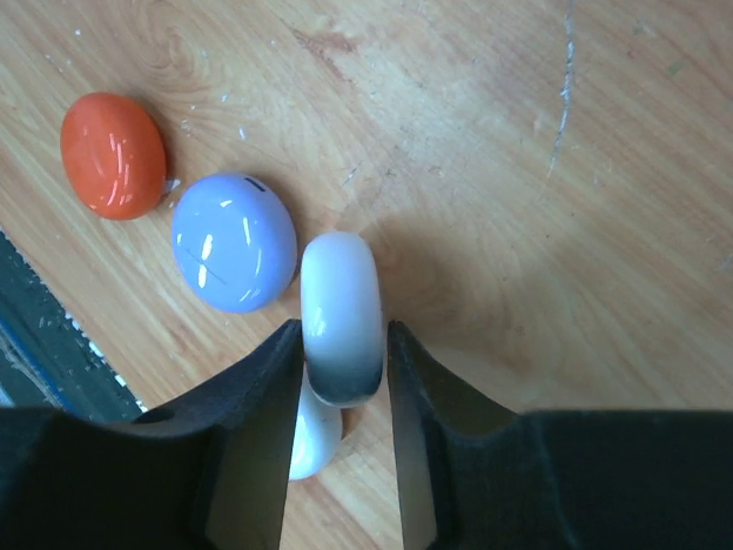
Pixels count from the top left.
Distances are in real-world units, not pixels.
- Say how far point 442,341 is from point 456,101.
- 7.1 cm
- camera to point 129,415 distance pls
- 24.9 cm
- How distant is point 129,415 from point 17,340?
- 11.0 cm
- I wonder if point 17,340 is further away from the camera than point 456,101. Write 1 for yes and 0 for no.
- 1
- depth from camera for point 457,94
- 12.2 cm
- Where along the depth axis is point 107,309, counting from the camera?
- 23.2 cm
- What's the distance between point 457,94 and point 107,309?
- 20.3 cm
